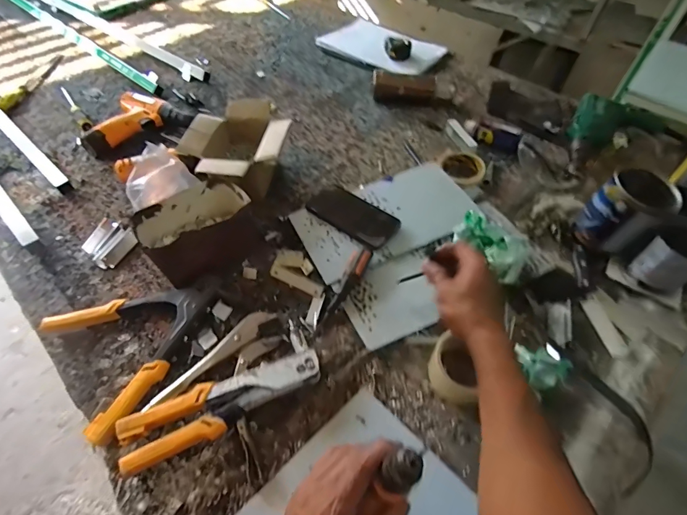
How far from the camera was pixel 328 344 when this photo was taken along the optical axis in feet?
1.775

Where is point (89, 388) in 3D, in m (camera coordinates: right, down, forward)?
(-0.343, 0.178, 0.522)

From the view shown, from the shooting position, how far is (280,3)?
1421 millimetres

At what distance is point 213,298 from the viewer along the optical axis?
57.3 cm

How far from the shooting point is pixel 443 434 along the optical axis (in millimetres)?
488

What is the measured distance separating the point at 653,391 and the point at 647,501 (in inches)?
42.73

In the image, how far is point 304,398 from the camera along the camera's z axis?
50.2cm

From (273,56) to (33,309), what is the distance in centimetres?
90.2

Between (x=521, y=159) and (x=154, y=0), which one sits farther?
(x=154, y=0)

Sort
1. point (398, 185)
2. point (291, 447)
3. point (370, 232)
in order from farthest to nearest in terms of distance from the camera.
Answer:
point (398, 185) > point (370, 232) > point (291, 447)

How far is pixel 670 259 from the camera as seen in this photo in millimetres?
573

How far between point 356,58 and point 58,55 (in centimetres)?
89.2

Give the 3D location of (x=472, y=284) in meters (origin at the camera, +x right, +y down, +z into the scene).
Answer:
(0.140, 0.029, 0.419)

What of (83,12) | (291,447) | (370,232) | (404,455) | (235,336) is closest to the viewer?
(404,455)

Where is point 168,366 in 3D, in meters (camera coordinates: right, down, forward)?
(-0.234, 0.145, 0.514)

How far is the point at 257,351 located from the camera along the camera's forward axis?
532 mm

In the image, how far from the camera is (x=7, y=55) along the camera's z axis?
1.165 meters

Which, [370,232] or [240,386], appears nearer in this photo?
[240,386]

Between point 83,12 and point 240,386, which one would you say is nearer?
point 240,386

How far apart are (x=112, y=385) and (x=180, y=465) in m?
0.152

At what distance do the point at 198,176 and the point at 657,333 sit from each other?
2.557 feet

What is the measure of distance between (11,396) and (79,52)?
1261 millimetres

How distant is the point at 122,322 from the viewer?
0.570 meters
